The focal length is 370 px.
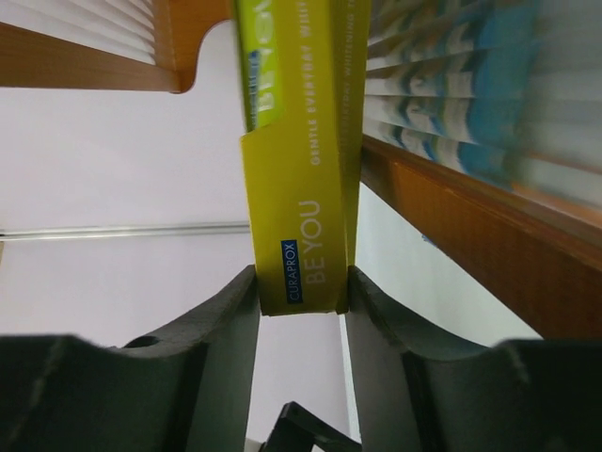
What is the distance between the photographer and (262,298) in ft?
0.41

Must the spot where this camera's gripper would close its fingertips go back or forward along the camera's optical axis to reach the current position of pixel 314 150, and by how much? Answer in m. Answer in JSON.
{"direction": "back", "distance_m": 0.038}

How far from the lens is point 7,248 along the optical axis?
100.3 cm

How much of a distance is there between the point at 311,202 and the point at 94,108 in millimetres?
550

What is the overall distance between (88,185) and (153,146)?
9.14 inches

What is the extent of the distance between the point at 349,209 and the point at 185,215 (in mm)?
920

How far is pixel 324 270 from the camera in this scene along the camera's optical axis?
0.402 ft

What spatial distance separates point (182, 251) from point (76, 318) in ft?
1.07

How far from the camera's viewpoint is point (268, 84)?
10.6cm

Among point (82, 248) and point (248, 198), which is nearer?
point (248, 198)

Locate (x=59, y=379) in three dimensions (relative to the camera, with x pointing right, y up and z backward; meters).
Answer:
(-0.022, -0.013, -0.032)

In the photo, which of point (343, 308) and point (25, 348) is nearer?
point (25, 348)

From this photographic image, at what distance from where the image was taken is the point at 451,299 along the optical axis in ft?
1.30

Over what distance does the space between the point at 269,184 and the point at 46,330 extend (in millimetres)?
1135

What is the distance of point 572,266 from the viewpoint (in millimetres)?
53

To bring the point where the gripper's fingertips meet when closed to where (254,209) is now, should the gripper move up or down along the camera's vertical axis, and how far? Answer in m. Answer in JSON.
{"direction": "up", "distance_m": 0.023}

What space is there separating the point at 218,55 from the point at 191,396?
47.9 centimetres

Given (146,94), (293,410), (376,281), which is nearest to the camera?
(293,410)

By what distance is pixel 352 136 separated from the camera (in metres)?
0.13

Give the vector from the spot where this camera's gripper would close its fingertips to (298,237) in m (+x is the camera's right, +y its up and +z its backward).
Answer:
(-0.001, 0.014, 0.030)

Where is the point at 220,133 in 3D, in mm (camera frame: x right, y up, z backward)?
(-145, 163, -628)

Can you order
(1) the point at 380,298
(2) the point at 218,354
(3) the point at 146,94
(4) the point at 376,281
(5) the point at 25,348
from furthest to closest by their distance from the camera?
1. (4) the point at 376,281
2. (3) the point at 146,94
3. (1) the point at 380,298
4. (2) the point at 218,354
5. (5) the point at 25,348

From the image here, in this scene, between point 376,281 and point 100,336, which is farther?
point 100,336

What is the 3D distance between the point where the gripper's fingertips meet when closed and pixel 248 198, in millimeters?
46

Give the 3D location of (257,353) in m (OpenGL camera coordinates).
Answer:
(-0.133, -0.345, -1.016)

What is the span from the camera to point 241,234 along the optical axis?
1.10 m

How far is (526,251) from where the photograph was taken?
0.206 feet
